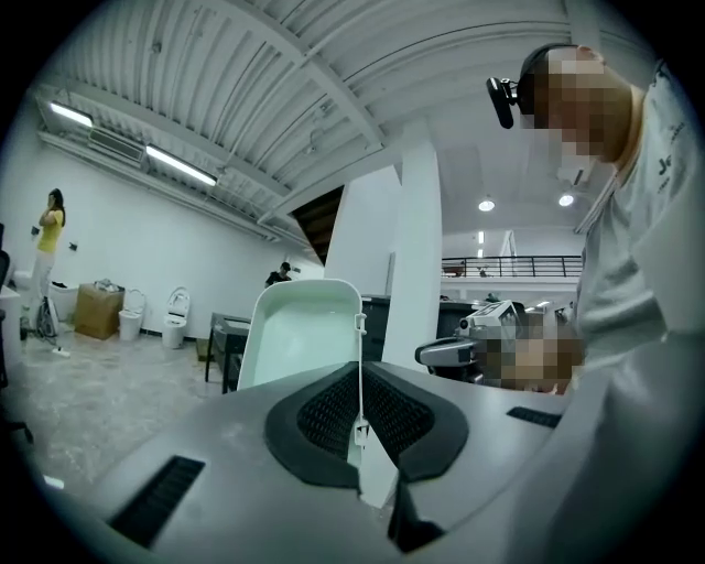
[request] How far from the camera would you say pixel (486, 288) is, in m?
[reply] 5.28 m
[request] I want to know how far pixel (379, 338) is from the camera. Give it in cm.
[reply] 118 cm
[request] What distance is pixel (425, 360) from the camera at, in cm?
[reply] 21 cm
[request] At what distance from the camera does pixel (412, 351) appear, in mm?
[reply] 724 mm
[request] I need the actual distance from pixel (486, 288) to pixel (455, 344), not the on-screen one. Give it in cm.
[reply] 693 cm
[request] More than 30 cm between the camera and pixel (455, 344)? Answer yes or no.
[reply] No
